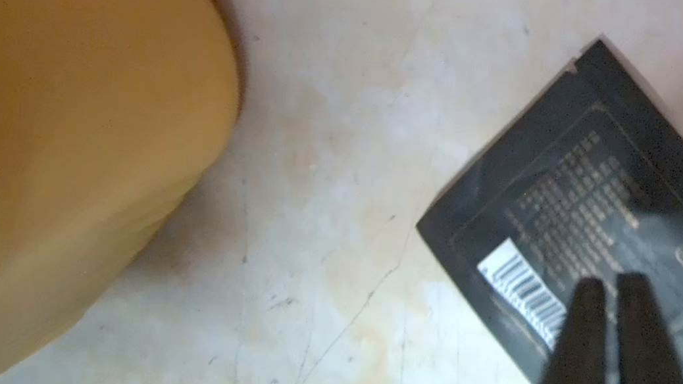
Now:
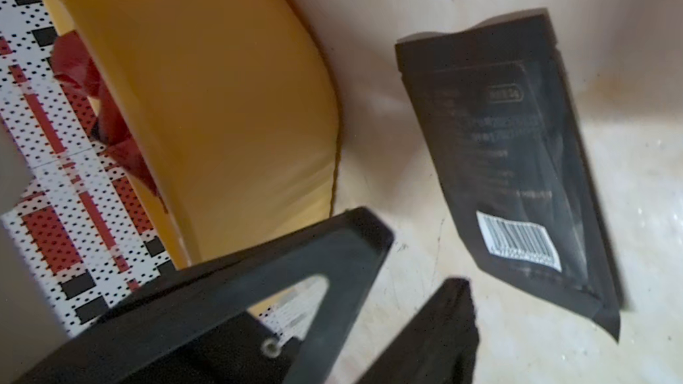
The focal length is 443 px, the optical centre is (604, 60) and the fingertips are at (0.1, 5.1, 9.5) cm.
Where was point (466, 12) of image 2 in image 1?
[545, 49]
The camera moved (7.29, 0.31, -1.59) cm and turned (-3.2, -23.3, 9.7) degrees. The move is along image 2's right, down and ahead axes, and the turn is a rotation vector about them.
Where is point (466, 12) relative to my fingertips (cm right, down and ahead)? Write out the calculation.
Same point in image 1: (545, 49)
Lens distortion: small
Without the rotation = (545, 49) rotated by (3.2, 23.3, -9.7) degrees = (725, 18)
Parallax in x = 725 − 466 = 259 px
Pixels from centre = 725 − 604 = 121 px
Depth = (focal length × move right − pixels from centre × move ahead) ÷ parallax = (443 × 7.29 − 121 × (-1.59)) ÷ 259 = (3229.47 − (-192.39)) ÷ 259 = 3421.86 ÷ 259 = 13.2 cm
Right of the camera = (x − centre x) × depth ÷ focal length = (466 − 604) × 13.2 ÷ 443 = -4.1 cm
Down from the camera = (y − centre y) × depth ÷ focal length = (12 − 60) × 13.2 ÷ 443 = -1.4 cm
Offset = (right, down, depth) − fingertips = (-4.1, -1.4, 13.2) − (0.1, 5.1, 9.5) = (-4.2, -6.5, 3.7) cm
Between the fingers? no
